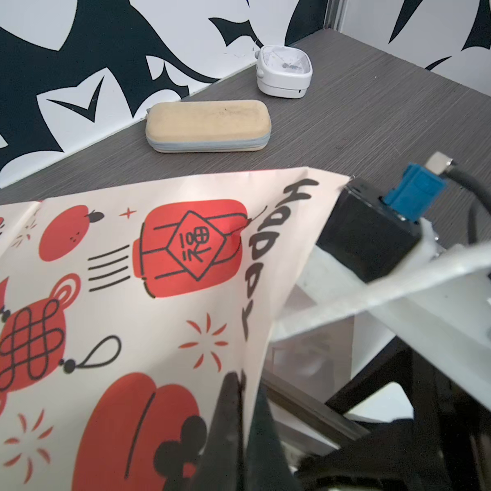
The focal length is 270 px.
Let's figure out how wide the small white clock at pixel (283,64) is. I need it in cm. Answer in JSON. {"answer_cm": 9.3}
